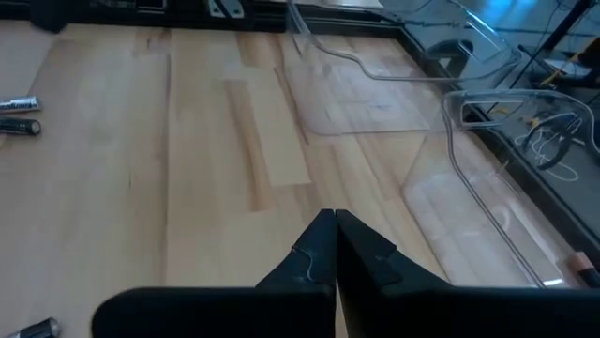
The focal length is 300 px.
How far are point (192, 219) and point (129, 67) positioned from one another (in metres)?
0.24

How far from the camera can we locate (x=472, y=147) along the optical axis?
38.8 centimetres

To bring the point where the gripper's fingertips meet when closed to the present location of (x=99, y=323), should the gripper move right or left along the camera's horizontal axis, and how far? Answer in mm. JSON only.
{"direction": "left", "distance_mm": 34}

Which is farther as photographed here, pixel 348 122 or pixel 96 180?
pixel 348 122

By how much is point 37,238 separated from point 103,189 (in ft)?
0.18

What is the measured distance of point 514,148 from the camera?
0.38 metres

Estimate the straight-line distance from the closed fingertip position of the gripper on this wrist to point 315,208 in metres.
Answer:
0.18

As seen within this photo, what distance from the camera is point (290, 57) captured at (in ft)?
1.49

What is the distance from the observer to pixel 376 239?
3.13 inches

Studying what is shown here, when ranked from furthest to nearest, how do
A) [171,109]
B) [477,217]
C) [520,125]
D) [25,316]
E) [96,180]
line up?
[520,125]
[171,109]
[477,217]
[96,180]
[25,316]

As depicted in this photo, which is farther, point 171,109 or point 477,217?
point 171,109

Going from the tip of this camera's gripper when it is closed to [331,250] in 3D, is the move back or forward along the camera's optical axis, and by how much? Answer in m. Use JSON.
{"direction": "back", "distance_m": 0.035}

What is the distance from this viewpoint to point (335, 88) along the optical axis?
0.42 meters

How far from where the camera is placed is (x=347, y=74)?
449mm

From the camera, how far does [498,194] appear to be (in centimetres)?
34.0

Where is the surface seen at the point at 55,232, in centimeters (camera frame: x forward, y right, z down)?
(22.9, -18.8, 4.7)

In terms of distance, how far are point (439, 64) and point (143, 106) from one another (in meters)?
0.43

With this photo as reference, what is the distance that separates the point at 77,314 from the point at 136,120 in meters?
0.19

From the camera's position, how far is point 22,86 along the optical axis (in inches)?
12.65

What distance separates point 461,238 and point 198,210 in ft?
0.81

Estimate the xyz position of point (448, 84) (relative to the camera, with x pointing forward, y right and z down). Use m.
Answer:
(0.464, 0.224, -0.132)

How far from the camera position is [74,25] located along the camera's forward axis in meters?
0.41

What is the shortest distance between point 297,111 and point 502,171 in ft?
0.85

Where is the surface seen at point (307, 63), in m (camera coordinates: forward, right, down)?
(0.451, 0.007, -0.159)

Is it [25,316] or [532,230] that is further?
[532,230]

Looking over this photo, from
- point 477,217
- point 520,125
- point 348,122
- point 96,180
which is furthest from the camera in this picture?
point 520,125

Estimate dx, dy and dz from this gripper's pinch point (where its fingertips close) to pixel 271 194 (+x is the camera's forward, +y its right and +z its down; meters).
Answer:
(0.178, -0.040, 0.004)
